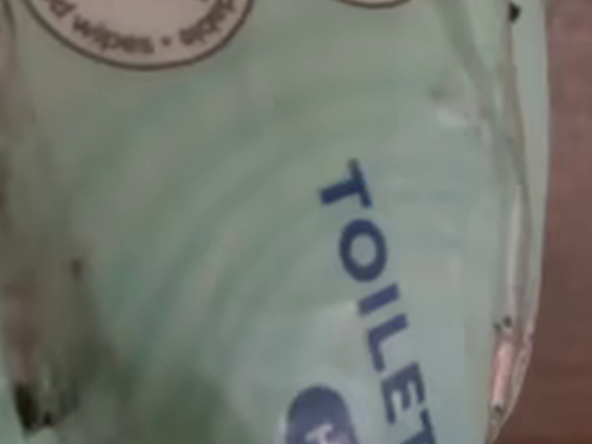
Distance of the tissue pack at <218, 198> from camera < 1.3 inches?
Options: Yes | No
Answer:
No
I need the actual distance from the tissue pack at <218, 198> to the point at <334, 391>, not the on-screen one.
Answer:
0.6 inches.
how far the point at <296, 180> from the point at <400, 323>
Answer:
0.5 inches.
Has the point at <334, 391> got more than 1.5 inches of space between it and the camera?
Options: Yes | No
Answer:
Yes
